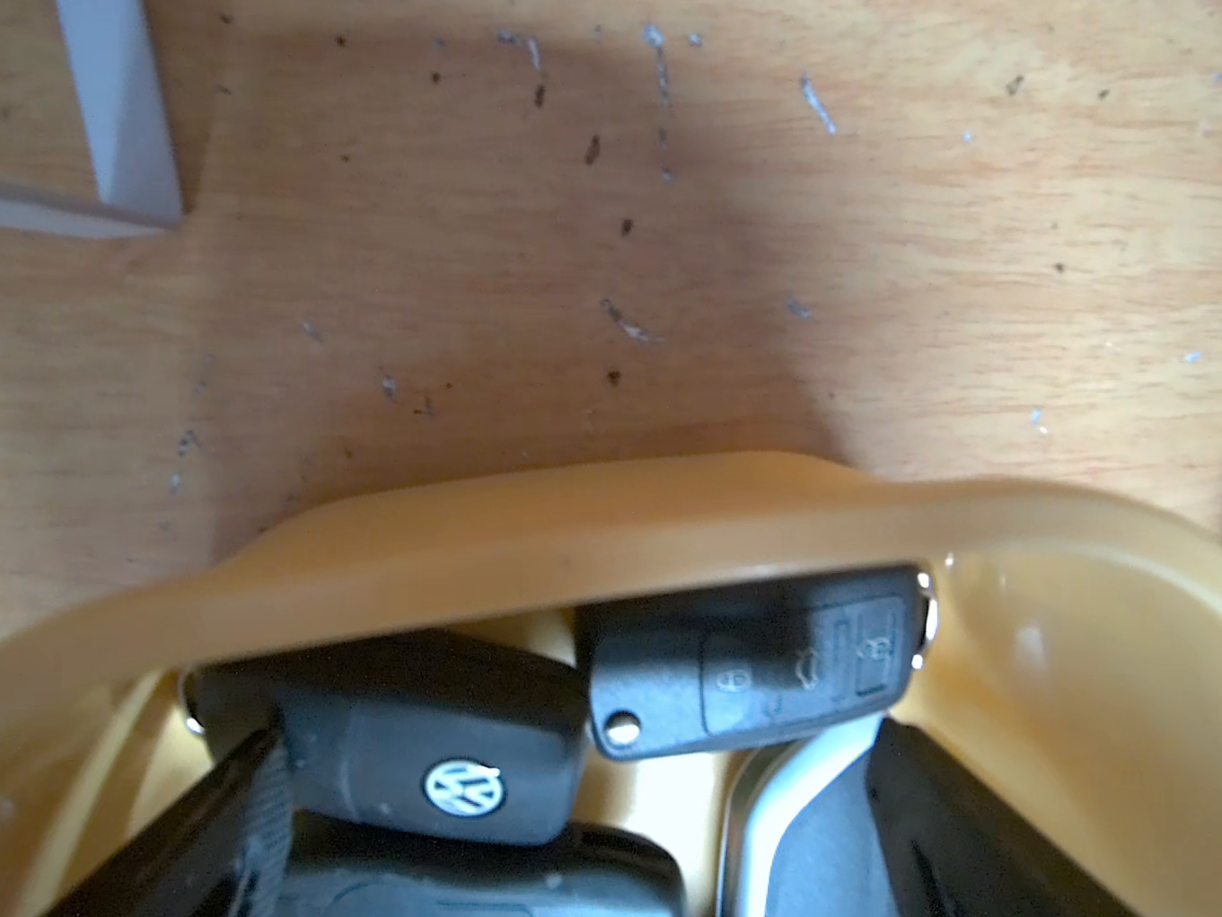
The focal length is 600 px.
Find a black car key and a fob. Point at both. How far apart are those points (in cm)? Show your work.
Black car key: pixel (740, 664), depth ~ 10.3 cm
Fob: pixel (374, 888), depth ~ 9.7 cm
Difference across the image ~ 6.8 cm
Depth difference = 10.3 - 9.7 = 0.6 cm
Distance = sqrt(difference across the image**2 + depth difference**2) = sqrt(6.8**2 + 0.6**2) = 6.8 cm
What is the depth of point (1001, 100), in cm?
11.6
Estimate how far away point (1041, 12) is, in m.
0.115
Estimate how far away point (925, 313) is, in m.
0.121
